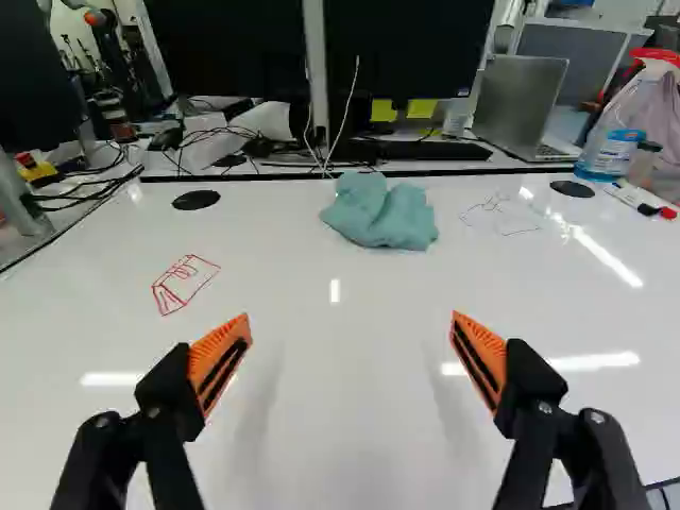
What's the length of the vector from the faint thin-line drawing @ [500, 216] to the crumpled green cloth towel @ [380, 214], in cm? Leave out the unit.
24.0

distance camera the red marker drawing @ [185, 281]
Report lengths in cm. Leave out the unit.
31.9

How much greater is the camera distance to point [142, 185] than to the faint thin-line drawing @ [500, 216], in cm? Leave out the unit.
7.4

